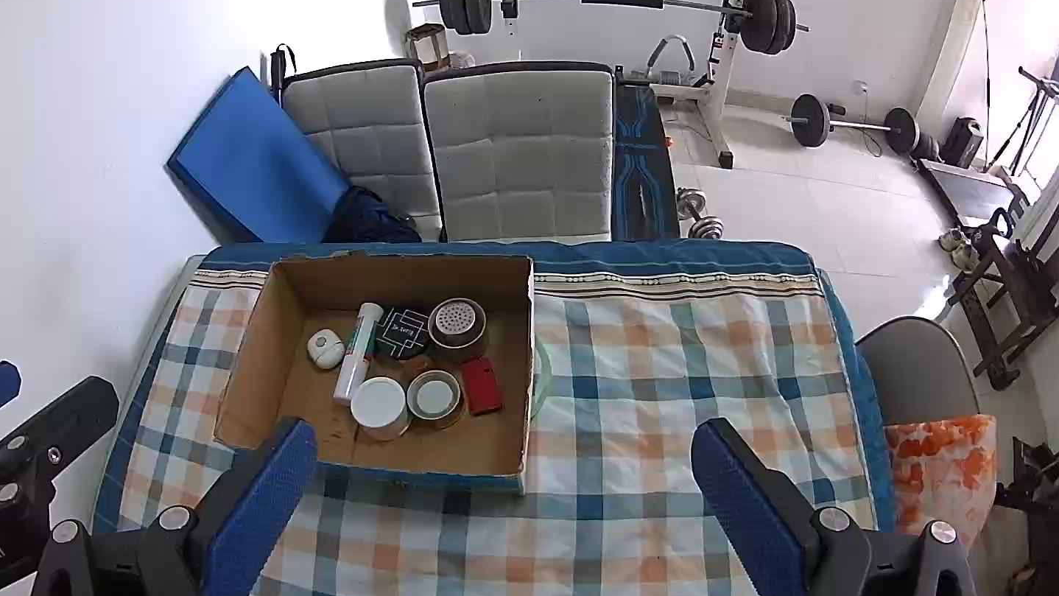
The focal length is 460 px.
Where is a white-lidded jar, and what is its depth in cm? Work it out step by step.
Pixel: (378, 403)
Edge pixels: (370, 379), (390, 439)
Size in the image = √((390 − 370)² + (439 − 379)²) = 63 px
Real size ≈ 7.4 cm
Distance = focal length × real size ÷ size in the image = 460 × 7.4 ÷ 63 = 54.0 cm
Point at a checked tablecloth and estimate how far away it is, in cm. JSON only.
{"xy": [653, 416], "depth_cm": 50.4}
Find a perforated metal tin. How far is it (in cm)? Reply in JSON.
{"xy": [457, 322], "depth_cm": 53.0}
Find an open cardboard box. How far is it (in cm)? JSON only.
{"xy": [263, 365], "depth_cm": 51.0}
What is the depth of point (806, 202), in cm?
170.4
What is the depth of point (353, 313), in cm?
61.6
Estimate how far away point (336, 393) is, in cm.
51.8
